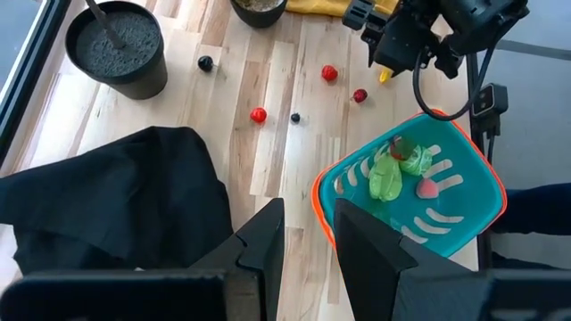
camera range to the black cloth at [106, 196] (inches): 15.2
camera range to point [274, 71] (inches): 19.6
camera range to point [205, 229] (inches): 15.5
camera range to point [364, 216] (inches): 3.5
camera range to point [473, 48] (inches): 12.7
camera range to point [542, 85] (inches): 61.9
point [98, 145] camera depth (inches): 17.2
